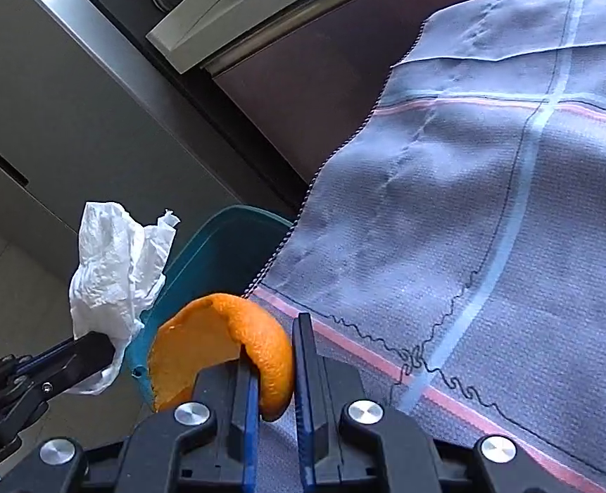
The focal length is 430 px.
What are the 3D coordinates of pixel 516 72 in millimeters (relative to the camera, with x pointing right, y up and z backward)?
(125, 97, -213)

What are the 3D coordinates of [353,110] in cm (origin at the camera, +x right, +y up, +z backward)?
(7.6, 19.7, -60.7)

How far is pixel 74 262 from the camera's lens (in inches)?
44.79

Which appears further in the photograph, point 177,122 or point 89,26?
point 177,122

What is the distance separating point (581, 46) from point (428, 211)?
0.136 meters

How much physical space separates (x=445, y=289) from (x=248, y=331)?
103mm

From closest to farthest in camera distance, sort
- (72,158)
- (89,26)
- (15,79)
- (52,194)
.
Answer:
(89,26)
(15,79)
(72,158)
(52,194)

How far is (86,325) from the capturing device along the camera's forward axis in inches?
7.49

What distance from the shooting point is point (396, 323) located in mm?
175

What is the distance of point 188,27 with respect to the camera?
620mm

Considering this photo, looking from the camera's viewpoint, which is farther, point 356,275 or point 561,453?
point 356,275

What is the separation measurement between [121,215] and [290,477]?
0.458ft

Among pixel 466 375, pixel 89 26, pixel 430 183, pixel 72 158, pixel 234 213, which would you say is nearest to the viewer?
pixel 466 375

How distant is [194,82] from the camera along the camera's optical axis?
646mm

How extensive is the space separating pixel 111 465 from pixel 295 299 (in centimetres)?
16.2

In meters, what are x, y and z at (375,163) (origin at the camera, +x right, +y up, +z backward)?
(0.042, 0.047, -0.242)

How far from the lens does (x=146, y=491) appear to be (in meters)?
0.056

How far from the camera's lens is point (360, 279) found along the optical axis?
208 millimetres

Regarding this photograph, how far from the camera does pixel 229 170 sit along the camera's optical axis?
69.3cm

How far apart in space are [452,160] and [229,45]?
0.472 metres

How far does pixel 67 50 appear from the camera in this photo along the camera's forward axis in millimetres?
505

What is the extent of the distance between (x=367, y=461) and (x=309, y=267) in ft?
0.547

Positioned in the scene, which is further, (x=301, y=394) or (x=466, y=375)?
(x=466, y=375)
